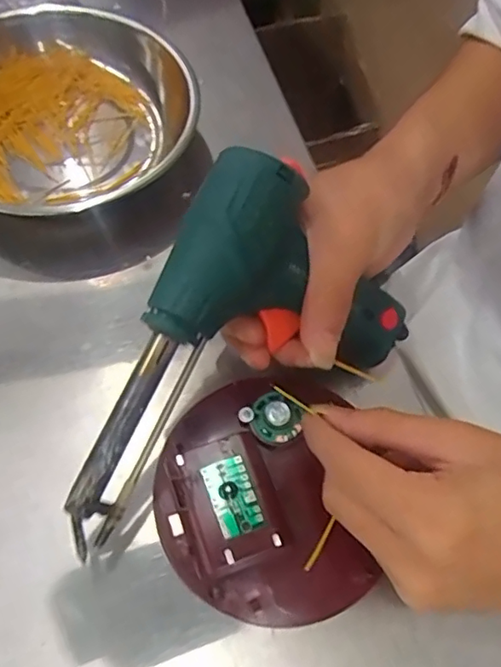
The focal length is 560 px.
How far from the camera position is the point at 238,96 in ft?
1.48

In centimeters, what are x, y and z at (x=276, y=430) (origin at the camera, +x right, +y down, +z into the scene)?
(1.3, 5.2, 29.6)

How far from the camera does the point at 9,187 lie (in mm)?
375

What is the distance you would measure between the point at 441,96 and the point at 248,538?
27.8cm

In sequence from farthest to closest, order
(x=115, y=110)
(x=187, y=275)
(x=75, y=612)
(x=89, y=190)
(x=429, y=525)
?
(x=75, y=612) > (x=115, y=110) > (x=89, y=190) > (x=187, y=275) > (x=429, y=525)

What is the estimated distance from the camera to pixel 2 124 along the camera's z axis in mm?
394

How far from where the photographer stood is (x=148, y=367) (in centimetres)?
23.8

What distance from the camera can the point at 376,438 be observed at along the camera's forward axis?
24.7cm

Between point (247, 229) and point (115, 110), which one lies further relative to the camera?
point (115, 110)

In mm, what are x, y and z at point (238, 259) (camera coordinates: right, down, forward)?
(-6, -31, 237)

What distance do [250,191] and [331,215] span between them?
5.1cm

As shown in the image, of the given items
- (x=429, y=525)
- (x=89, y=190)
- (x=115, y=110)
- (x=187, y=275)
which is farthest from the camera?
(x=115, y=110)

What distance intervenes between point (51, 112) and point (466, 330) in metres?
0.34

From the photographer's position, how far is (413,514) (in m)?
0.20

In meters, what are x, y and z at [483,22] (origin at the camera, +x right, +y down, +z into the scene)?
(0.150, -0.201, 0.378)

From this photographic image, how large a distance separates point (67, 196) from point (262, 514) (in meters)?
0.24

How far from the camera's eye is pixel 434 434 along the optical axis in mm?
242

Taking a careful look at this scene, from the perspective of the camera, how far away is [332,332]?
26.1cm

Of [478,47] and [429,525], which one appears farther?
[478,47]

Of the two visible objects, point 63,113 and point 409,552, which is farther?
point 63,113

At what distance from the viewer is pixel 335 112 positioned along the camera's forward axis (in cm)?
91.0

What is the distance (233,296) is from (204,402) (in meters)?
0.09
